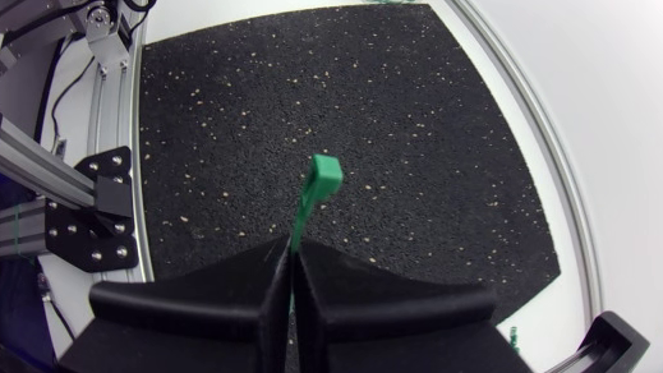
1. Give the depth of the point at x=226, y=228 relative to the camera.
Estimated at 325 mm.
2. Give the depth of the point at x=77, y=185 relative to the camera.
Estimated at 203 mm.
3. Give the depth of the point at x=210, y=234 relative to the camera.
Estimated at 320 mm.
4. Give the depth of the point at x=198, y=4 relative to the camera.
Estimated at 449 mm.
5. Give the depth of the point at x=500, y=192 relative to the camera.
Estimated at 400 mm.
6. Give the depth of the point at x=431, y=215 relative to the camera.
Estimated at 370 mm.
